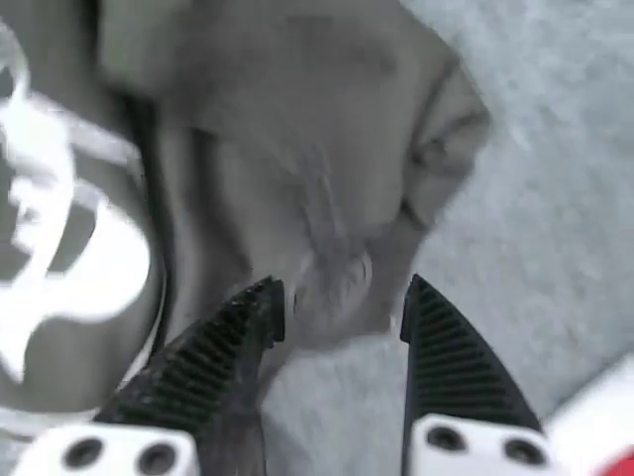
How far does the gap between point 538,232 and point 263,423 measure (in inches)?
5.71

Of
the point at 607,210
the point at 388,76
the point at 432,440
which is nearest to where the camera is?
the point at 432,440

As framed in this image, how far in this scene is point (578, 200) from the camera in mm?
171

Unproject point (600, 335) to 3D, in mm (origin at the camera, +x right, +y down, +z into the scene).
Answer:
(124, 44, 193)

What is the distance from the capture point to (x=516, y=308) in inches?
7.37

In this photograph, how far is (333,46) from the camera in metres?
0.147

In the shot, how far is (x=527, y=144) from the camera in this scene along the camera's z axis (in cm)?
16.3

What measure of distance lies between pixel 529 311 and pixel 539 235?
0.034m

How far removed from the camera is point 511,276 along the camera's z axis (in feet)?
0.596

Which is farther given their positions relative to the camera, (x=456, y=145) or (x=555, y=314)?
(x=555, y=314)

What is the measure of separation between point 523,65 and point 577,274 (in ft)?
0.282

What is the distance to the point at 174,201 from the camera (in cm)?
16.6

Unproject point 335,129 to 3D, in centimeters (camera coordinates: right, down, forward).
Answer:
(0.8, -3.6, 15.7)

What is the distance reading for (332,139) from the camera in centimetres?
15.8

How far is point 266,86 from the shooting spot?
0.157 meters

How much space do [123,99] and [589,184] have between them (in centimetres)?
17.3

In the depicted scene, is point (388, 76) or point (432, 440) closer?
point (432, 440)

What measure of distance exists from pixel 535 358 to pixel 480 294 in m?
0.043

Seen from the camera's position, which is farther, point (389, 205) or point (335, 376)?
point (335, 376)

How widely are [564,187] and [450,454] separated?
132 mm

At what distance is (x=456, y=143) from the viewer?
0.163 m

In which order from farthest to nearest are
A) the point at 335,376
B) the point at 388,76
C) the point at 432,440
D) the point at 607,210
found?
the point at 335,376 → the point at 607,210 → the point at 388,76 → the point at 432,440

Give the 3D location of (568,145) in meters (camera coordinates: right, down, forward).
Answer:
(0.093, -0.031, 0.164)
